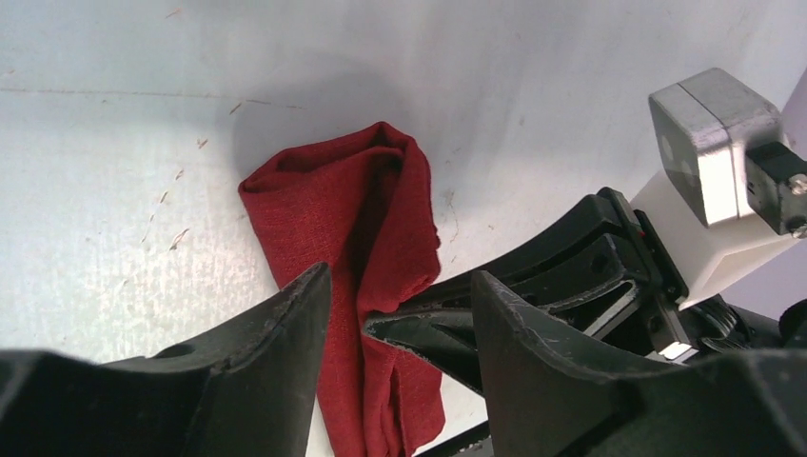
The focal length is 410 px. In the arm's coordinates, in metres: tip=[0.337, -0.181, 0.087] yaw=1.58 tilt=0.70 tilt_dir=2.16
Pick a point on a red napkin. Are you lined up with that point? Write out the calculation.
Red napkin: at (334, 197)
Where the gripper would land if lowered vertically: (334, 221)
Offset right in the picture: about 0.002 m
Offset up in the picture: about 0.011 m
Picture right, in the arm's axes = (cos(yaw), sin(yaw)) = (cos(1.58), sin(1.58)) = (-0.009, 1.000)
Picture up, in the arm's axes = (-sin(yaw), cos(yaw)) = (-1.000, -0.009)
Move = offset right * picture right + offset up * picture up = 0.002 * (-0.009, 1.000) + 0.011 * (-1.000, -0.009) = (-0.011, 0.002) m
Goal = tip + move = (0.337, -0.181) + (-0.011, 0.002) = (0.326, -0.179) m
Distance to move = sqrt((-0.011)^2 + 0.002^2) = 0.011 m
Lined up (within 0.02 m)? 0.011 < 0.02, so yes
